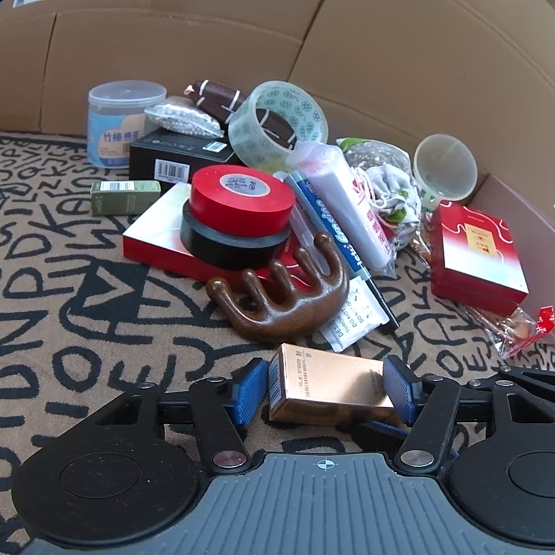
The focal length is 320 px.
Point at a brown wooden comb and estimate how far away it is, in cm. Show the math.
Pixel: (281, 299)
Endpoints: (269, 263), (300, 336)
Span in pixels = √((300 − 269)² + (336 − 263)²) = 79 px
Actual span ≈ 5.0 cm
Depth = focal length × actual span / span in pixels = 320 × 5.0 / 79 = 20.3 cm
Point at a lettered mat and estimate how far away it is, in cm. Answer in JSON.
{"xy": [54, 273], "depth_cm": 15.5}
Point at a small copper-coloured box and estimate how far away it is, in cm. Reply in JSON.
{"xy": [332, 384], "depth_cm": 13.7}
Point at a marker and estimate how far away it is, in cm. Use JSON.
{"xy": [332, 226], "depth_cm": 23.2}
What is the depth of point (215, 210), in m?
0.184
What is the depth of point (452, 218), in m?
0.355
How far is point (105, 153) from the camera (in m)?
0.258
